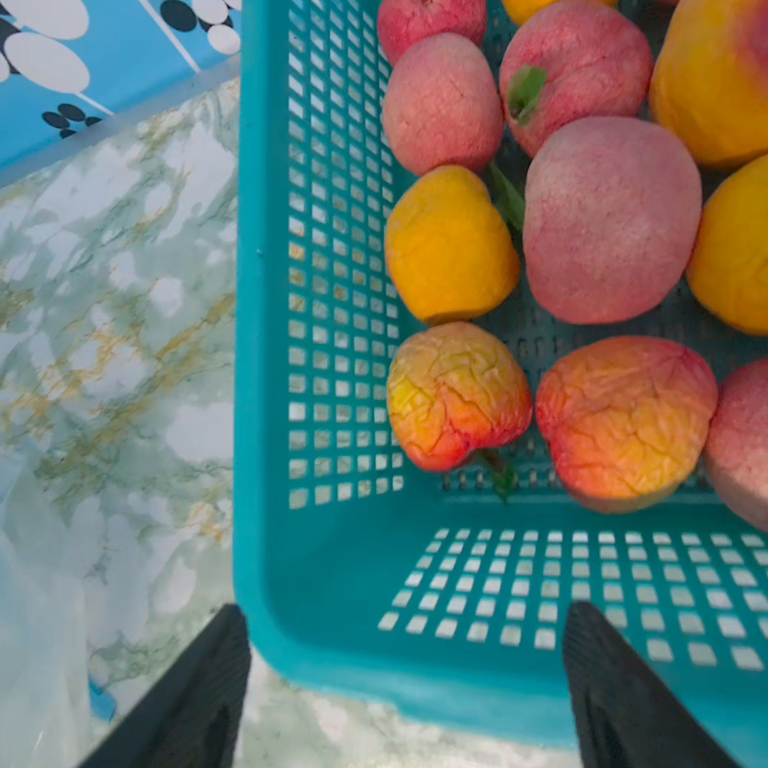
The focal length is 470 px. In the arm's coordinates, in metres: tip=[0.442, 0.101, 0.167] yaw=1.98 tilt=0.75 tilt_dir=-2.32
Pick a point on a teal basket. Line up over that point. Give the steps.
Teal basket: pixel (494, 608)
Spot straight below the gripper: (482, 554)
Gap right in the image ~ 0.008 m
Gap up in the image ~ -0.011 m
Image right, in the arm's axes = (cos(yaw), sin(yaw)) = (cos(1.98), sin(1.98)) = (-0.398, 0.917)
Image up, in the arm's axes = (-sin(yaw), cos(yaw)) = (-0.917, -0.398)
Move = gap right * image right + gap up * image up = 0.008 * (-0.398, 0.917) + (-0.011) * (-0.917, -0.398) = (0.007, 0.012) m
Goal = tip + move = (0.442, 0.101) + (0.007, 0.012) = (0.449, 0.113) m
Length of the move = sqrt(0.007**2 + 0.012**2) = 0.014 m
Already lined up (within 0.02 m)? 0.014 < 0.02, so yes
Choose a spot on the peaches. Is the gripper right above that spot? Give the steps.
Peaches: pixel (611, 222)
Spot straight below the gripper: (482, 554)
Gap right in the image ~ 0.054 m
Gap up in the image ~ 0.114 m
Image right, in the arm's axes = (cos(yaw), sin(yaw)) = (cos(1.98), sin(1.98)) = (-0.398, 0.917)
Image up, in the arm's axes = (-sin(yaw), cos(yaw)) = (-0.917, -0.398)
Move = gap right * image right + gap up * image up = 0.054 * (-0.398, 0.917) + 0.114 * (-0.917, -0.398) = (-0.126, 0.004) m
Goal = tip + move = (0.442, 0.101) + (-0.126, 0.004) = (0.316, 0.105) m
Length of the move = sqrt((-0.126)**2 + 0.004**2) = 0.126 m
Lined up (within 0.02 m)? 0.126 >= 0.02, so no
